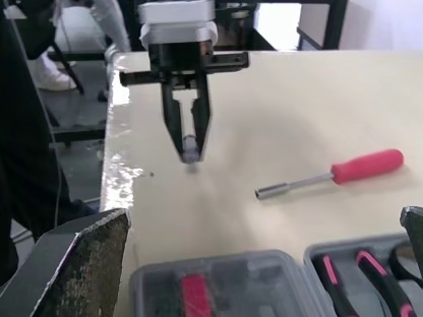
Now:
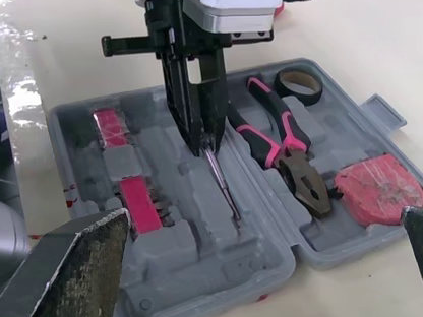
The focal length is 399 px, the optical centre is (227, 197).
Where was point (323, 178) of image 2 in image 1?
out of view
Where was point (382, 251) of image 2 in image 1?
out of view
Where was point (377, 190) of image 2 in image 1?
out of view
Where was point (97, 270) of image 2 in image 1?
on the gripper
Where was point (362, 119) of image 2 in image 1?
out of view
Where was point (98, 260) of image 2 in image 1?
on the gripper
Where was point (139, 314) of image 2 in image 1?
out of view
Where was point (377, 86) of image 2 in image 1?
out of view
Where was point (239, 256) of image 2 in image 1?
out of view
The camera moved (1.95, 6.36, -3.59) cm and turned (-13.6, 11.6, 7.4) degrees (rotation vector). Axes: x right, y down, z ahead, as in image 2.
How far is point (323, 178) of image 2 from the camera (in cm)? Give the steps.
Same point in image 1: out of view, so can't triangulate
Depth ≈ 29.3 cm
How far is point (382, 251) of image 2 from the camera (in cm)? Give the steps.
Same point in image 1: out of view, so can't triangulate
Depth ≈ 27.1 cm
